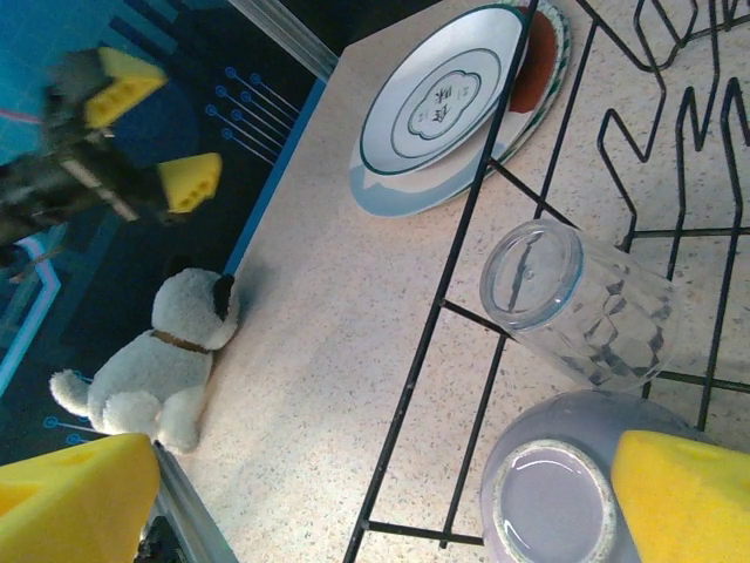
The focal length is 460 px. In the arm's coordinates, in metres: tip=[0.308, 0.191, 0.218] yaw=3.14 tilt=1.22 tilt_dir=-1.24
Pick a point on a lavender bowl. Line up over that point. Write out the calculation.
Lavender bowl: at (545, 499)
Where the gripper would land: (604, 524)
Gap right in the image ≈ -0.020 m
Gap up in the image ≈ 0.011 m
Image right, in the arm's axes = (cos(yaw), sin(yaw)) = (cos(3.14), sin(3.14)) = (-1.000, 0.002)
Image up, in the arm's axes = (-sin(yaw), cos(yaw)) = (-0.002, -1.000)
Move = gap right · image right + gap up · image up = -0.020 · (-1.000, 0.002) + 0.011 · (-0.002, -1.000) = (0.020, -0.011) m
New position = tip + move = (0.308, 0.191) + (0.020, -0.011) = (0.328, 0.180) m
Length of the move = √(0.020² + (-0.011)²) = 0.023 m
Already lined up (within 0.02 m)? 0.023 ≥ 0.02, so no
